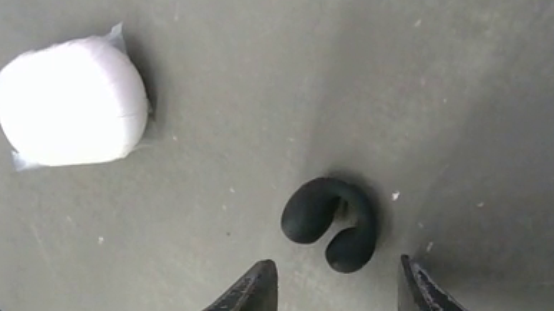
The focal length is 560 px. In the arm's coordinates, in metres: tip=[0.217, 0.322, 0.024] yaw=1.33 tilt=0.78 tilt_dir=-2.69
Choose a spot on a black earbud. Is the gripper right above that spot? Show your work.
Black earbud: at (309, 212)
Spot straight below the gripper: (345, 266)
Gap right in the picture ≈ -0.012 m
Gap up in the picture ≈ 0.012 m
Picture right, in the arm's axes = (cos(yaw), sin(yaw)) = (cos(1.33), sin(1.33)) = (0.238, 0.971)
Picture up, in the arm's axes = (-sin(yaw), cos(yaw)) = (-0.971, 0.238)
Move = gap right × picture right + gap up × picture up = -0.012 × (0.238, 0.971) + 0.012 × (-0.971, 0.238) = (-0.015, -0.009) m
Goal = tip + move = (0.217, 0.322) + (-0.015, -0.009) = (0.202, 0.313) m
Length of the move = √((-0.015)² + (-0.009)²) = 0.017 m
Lined up (within 0.02 m)? 0.017 < 0.02, so yes
